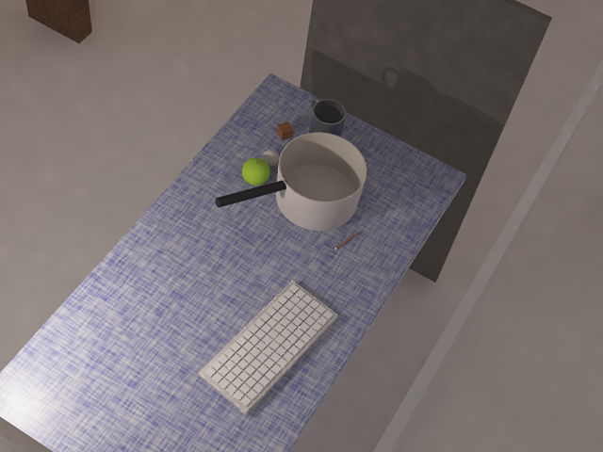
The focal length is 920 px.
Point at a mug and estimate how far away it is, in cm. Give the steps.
Pixel: (327, 116)
Endpoints: (312, 114), (344, 118)
Size in pixels = √((344 - 312)² + (118 - 114)²) = 32 px
Real size ≈ 7.8 cm
Depth = focal length × real size / size in pixels = 920 × 7.8 / 32 = 224.2 cm
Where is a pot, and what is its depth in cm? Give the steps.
Pixel: (314, 178)
Endpoints: (283, 215), (303, 135)
Size in pixels = √((303 - 283)² + (215 - 135)²) = 82 px
Real size ≈ 19.3 cm
Depth = focal length × real size / size in pixels = 920 × 19.3 / 82 = 216.5 cm
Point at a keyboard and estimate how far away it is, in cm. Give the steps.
Pixel: (268, 347)
Endpoints: (221, 394), (314, 296)
Size in pixels = √((314 - 221)² + (394 - 296)²) = 135 px
Real size ≈ 29.8 cm
Depth = focal length × real size / size in pixels = 920 × 29.8 / 135 = 203.1 cm
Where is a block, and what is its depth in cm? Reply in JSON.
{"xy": [285, 130], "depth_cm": 222.7}
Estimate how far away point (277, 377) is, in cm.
187.3
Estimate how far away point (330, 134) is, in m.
2.122
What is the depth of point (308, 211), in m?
2.046
